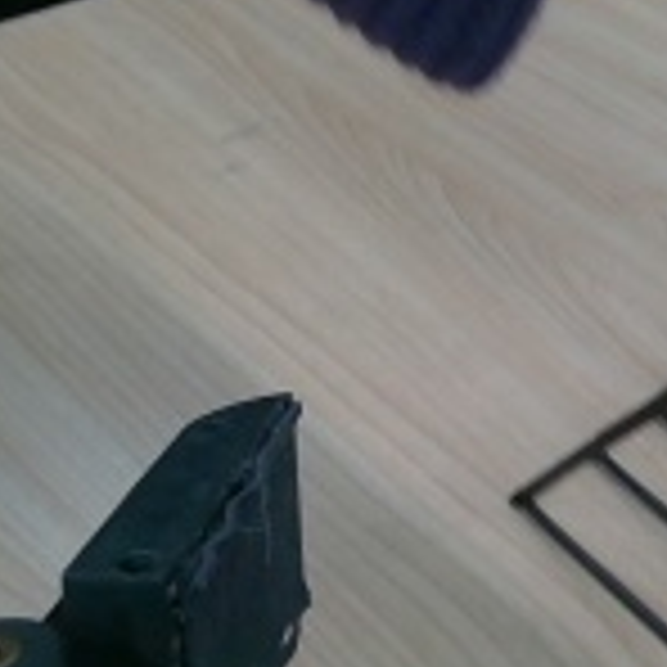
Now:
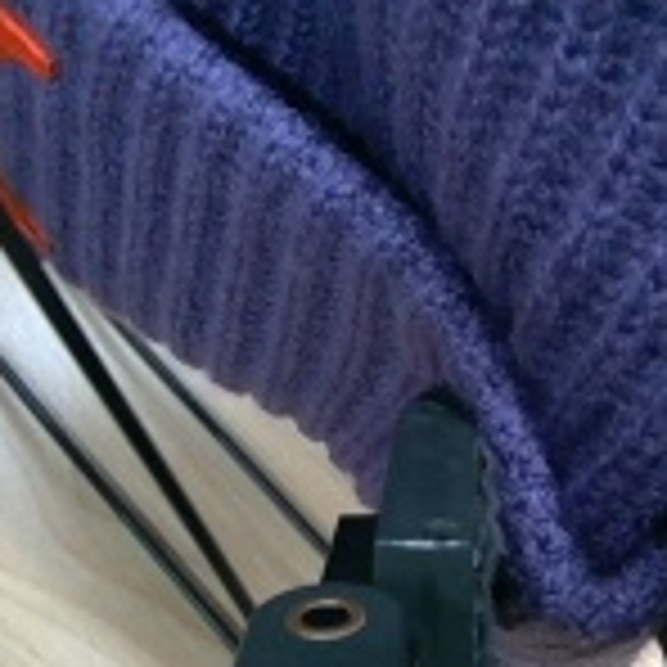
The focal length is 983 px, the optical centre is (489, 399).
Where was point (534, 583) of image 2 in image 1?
on the gripper
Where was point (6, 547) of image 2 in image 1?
out of view
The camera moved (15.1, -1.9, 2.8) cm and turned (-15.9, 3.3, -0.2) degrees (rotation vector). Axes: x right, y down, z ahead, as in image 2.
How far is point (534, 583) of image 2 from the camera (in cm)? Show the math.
Same point in image 1: it moves with the camera, so can't triangulate
Estimated depth ≈ 8.2 cm
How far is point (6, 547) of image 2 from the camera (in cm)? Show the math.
Same point in image 1: out of view, so can't triangulate
Estimated depth ≈ 24.7 cm
